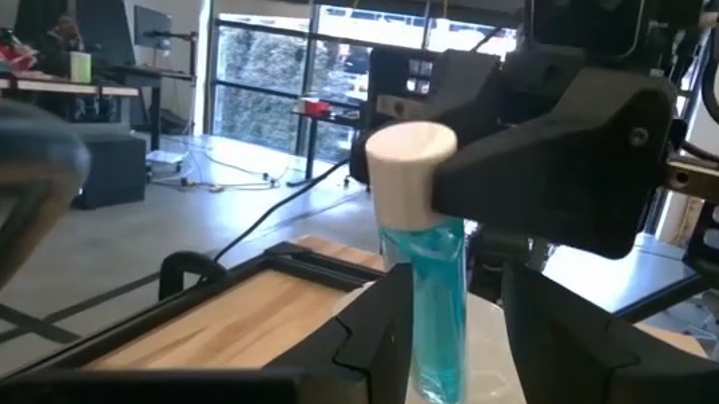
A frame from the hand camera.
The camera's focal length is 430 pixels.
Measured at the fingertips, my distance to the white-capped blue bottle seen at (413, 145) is 4 centimetres.
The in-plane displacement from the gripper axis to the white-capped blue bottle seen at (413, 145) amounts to 1 centimetre left and 3 centimetres up.
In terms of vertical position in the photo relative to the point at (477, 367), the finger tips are further up.
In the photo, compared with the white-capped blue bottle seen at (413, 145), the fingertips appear lower.
